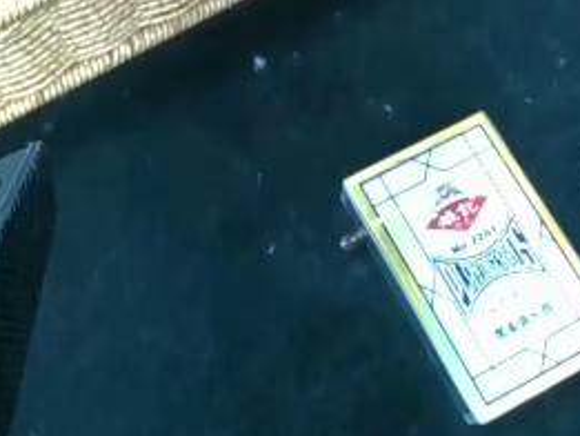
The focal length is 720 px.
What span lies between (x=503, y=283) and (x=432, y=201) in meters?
0.038

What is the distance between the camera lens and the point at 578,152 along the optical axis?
0.951 feet

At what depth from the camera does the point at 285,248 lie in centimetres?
27.8

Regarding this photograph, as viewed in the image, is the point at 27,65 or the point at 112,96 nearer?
the point at 27,65

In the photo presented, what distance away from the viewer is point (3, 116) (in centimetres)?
28.4

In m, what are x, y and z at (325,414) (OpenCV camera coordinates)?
(0.012, 0.070, 0.262)

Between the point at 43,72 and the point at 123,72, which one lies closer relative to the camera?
the point at 43,72

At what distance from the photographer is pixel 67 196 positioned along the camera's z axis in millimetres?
282

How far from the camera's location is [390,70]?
29.9cm

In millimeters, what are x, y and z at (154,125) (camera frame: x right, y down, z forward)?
(-55, -38, 290)

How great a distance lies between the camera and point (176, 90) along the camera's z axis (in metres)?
0.295

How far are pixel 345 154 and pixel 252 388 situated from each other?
0.319ft

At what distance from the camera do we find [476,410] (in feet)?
0.808

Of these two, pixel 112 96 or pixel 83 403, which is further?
pixel 112 96

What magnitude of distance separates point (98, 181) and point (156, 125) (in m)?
0.032

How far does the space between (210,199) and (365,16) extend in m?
0.104

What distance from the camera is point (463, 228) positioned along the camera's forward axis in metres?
0.262

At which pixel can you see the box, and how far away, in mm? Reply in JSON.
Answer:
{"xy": [483, 265], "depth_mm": 258}
